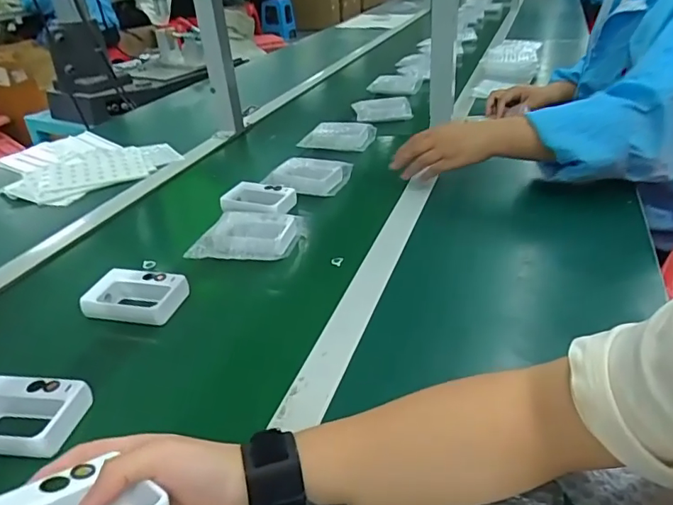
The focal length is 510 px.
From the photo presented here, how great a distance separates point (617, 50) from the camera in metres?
0.845

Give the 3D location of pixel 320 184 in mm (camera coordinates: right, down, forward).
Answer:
(-24, -103, 773)

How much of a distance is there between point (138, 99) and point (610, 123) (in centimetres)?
117.4

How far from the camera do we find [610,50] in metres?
0.864

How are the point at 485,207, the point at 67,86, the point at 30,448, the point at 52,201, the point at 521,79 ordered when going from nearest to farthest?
the point at 30,448 → the point at 485,207 → the point at 52,201 → the point at 521,79 → the point at 67,86

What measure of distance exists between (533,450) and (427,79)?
3.641 ft

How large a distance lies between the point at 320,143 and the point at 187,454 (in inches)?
27.21

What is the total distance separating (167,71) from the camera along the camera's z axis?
1.531 m

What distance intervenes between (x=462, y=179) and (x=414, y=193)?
73 millimetres

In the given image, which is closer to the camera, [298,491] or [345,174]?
[298,491]

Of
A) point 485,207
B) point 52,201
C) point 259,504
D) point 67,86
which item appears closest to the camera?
point 259,504

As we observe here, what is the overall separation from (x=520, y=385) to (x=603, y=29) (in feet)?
2.643

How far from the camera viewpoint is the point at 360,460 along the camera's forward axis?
0.342 metres

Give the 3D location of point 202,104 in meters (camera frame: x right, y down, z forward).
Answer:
(-0.352, -0.391, 1.364)

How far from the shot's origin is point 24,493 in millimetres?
286

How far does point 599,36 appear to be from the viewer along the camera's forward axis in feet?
2.942

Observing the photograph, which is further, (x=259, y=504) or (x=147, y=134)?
(x=147, y=134)

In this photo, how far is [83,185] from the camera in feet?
2.788

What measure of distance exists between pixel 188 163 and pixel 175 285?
0.416 m

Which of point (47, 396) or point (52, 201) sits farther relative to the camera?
point (52, 201)

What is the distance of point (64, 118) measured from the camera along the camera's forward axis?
142.2 cm

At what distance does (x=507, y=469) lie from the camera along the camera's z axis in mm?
332

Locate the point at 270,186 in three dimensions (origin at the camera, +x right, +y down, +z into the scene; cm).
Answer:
(-9.7, -9.8, 76.2)
